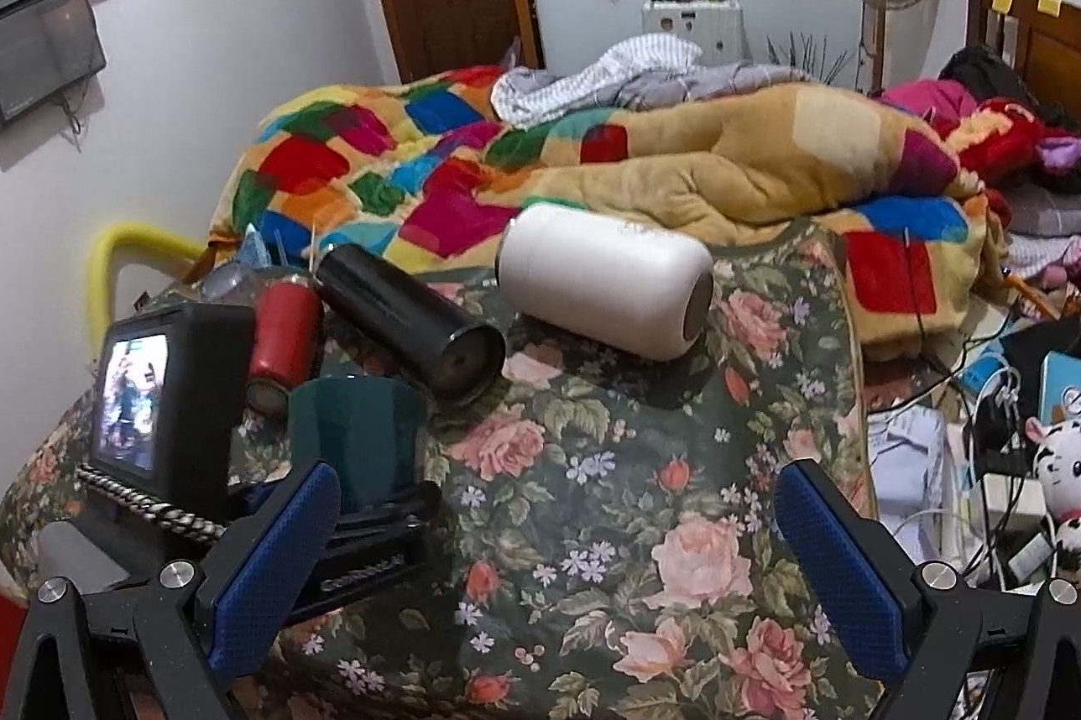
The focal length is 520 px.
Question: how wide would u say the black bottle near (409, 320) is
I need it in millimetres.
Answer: Around 54 millimetres across.

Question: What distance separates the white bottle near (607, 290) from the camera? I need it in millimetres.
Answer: Roughly 315 millimetres.

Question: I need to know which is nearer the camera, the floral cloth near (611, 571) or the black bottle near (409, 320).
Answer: The floral cloth, I think.

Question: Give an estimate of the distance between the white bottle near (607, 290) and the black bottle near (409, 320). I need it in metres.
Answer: That's roughly 0.129 metres.

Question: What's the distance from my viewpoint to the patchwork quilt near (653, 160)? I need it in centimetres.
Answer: 67.9 centimetres or so.

